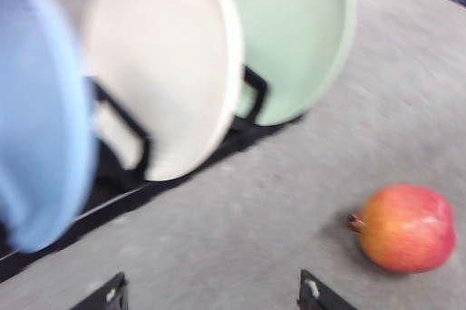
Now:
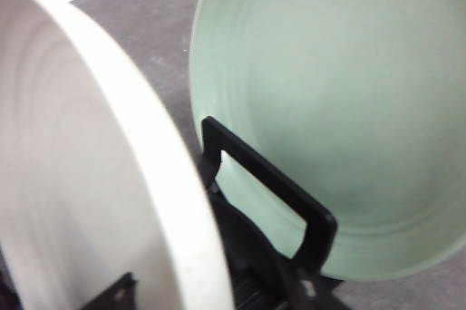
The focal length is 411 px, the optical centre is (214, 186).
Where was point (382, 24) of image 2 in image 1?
out of view
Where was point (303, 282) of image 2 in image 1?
on the gripper
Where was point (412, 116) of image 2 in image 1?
[305, 40]
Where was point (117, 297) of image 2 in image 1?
on the gripper
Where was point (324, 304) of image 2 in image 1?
on the gripper
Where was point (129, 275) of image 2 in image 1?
on the gripper
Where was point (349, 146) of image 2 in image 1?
[275, 58]
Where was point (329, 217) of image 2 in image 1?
[264, 84]
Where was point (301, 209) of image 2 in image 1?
[250, 82]
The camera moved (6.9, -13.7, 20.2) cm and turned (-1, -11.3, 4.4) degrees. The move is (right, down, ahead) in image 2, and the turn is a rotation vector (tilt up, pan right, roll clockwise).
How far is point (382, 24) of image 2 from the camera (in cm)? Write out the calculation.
Match in image 1: out of view, so can't triangulate
Estimated depth ≈ 20.9 cm
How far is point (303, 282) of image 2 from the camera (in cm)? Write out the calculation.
Match in image 1: it moves with the camera, so can't triangulate
Estimated depth ≈ 11.7 cm
